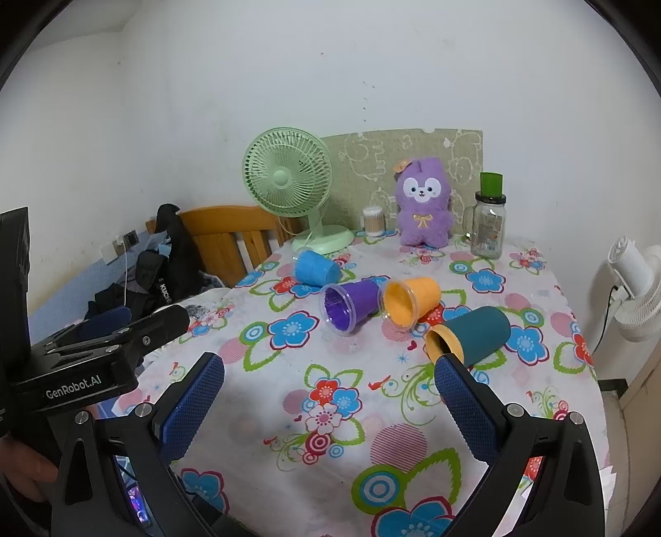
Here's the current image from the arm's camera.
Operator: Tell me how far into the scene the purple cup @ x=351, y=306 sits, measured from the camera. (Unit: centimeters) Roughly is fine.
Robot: 35 centimeters
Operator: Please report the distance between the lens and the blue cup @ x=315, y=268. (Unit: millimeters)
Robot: 478 millimeters
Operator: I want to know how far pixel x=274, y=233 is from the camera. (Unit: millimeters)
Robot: 870 millimeters
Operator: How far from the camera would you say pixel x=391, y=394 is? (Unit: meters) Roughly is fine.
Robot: 0.28 meters
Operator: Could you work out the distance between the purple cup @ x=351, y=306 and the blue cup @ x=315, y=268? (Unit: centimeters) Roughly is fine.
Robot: 15 centimeters
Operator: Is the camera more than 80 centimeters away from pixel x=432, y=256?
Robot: No
